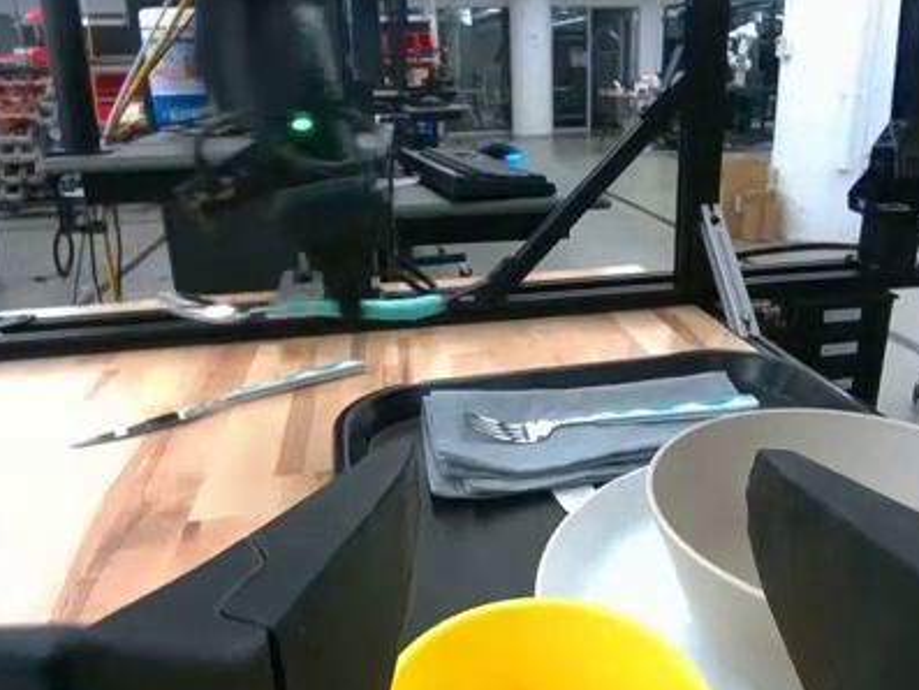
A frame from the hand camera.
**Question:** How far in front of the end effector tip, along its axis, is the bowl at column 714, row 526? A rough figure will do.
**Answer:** In the pointing direction, the distance still to close between the jaws and the bowl at column 714, row 526 is 23 cm.

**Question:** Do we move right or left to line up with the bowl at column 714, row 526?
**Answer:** The bowl at column 714, row 526 lies to the gripper's right.

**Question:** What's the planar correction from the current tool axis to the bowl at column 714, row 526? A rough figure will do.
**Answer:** Aligning the claw with the bowl at column 714, row 526 in the gripper's own frame takes 9 cm to the right and 16 cm down.

